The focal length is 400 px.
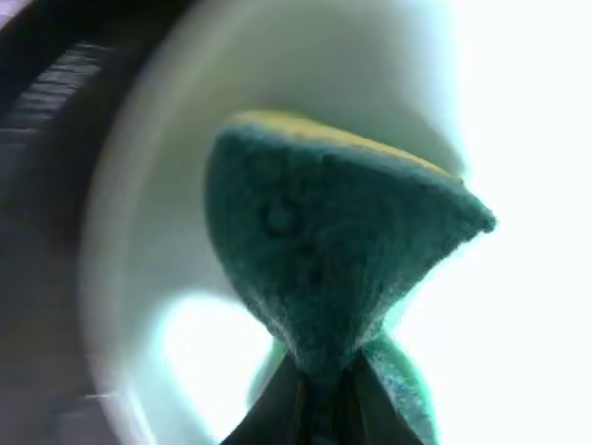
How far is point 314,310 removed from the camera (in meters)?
0.082

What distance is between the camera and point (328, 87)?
9.9 cm

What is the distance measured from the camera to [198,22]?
9.5 centimetres

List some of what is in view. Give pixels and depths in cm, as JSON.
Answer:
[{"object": "plate", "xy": [545, 147], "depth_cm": 10.0}]

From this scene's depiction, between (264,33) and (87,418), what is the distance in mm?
120

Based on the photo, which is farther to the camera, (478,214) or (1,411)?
(1,411)

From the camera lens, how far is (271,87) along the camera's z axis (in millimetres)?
99

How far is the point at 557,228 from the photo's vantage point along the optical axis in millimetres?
104

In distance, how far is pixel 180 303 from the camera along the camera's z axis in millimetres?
111

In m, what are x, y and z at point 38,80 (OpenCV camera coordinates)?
(-0.061, -0.034, 0.100)

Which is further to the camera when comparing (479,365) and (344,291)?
(479,365)

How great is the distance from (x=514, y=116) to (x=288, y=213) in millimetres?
63

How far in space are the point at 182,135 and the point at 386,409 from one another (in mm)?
78

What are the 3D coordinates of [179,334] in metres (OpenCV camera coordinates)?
(-0.032, 0.031, 0.113)

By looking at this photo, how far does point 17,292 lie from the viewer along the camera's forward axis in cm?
11.4

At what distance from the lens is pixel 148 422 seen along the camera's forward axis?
0.122 meters

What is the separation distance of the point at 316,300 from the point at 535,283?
0.069m
